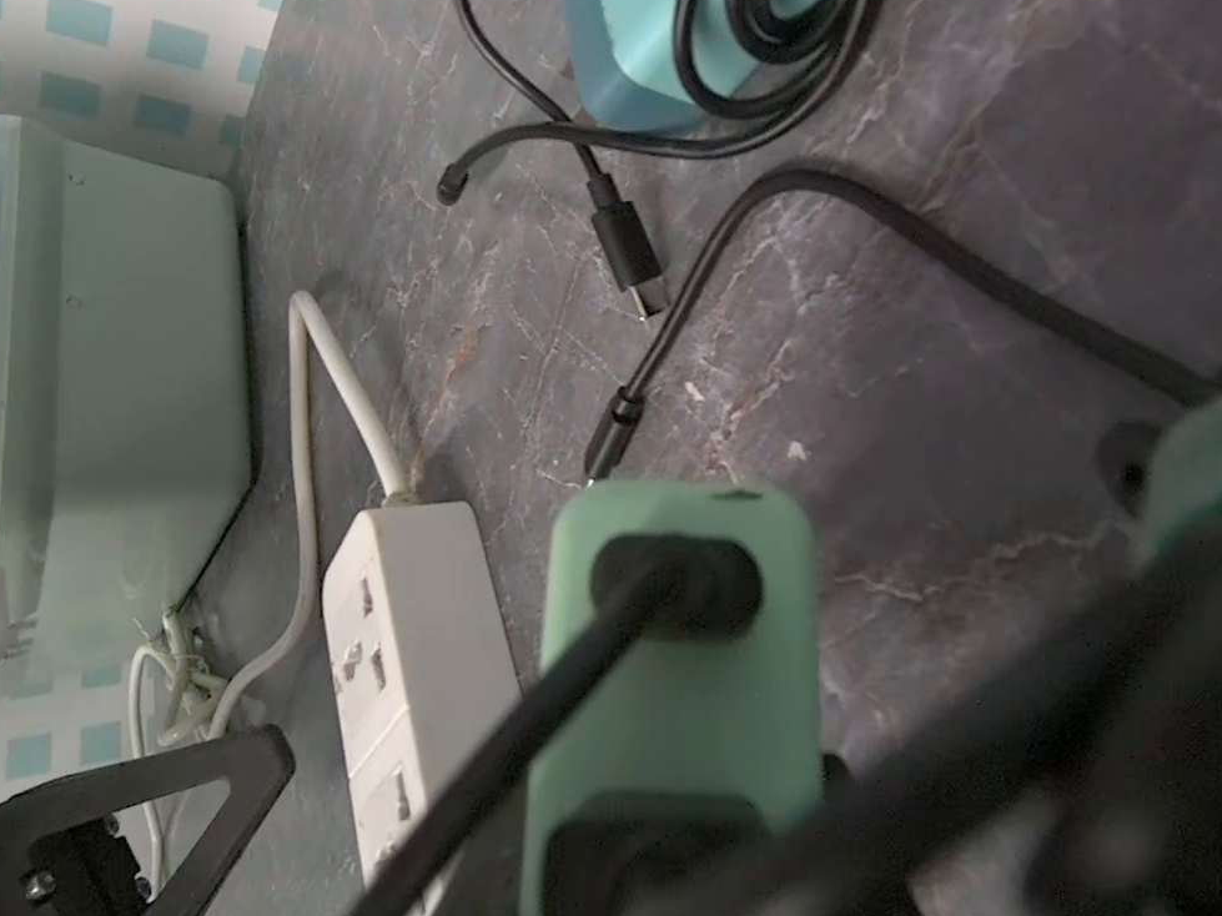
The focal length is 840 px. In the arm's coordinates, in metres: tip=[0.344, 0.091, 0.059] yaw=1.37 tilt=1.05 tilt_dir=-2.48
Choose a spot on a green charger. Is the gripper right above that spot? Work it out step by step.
Green charger: pixel (630, 773)
Going straight down, the gripper lands at: (939, 760)
Error right in the picture ≈ 0.013 m (as if seen from straight overhead; perspective puts the point's pixel left of the landing spot)
Error up in the picture ≈ 0.013 m
Picture right, in the arm's axes = (cos(yaw), sin(yaw)) = (cos(1.37), sin(1.37)) = (0.199, 0.980)
Picture up, in the arm's axes = (-sin(yaw), cos(yaw)) = (-0.980, 0.199)
Move = error right × picture right + error up × picture up = 0.013 × (0.199, 0.980) + 0.013 × (-0.980, 0.199) = (-0.010, 0.015) m
Target = tip + move = (0.344, 0.091) + (-0.010, 0.015) = (0.334, 0.106) m
Distance to move = √((-0.010)² + 0.015²) = 0.018 m
Lined up (within 0.02 m)? 0.018 < 0.02, so yes
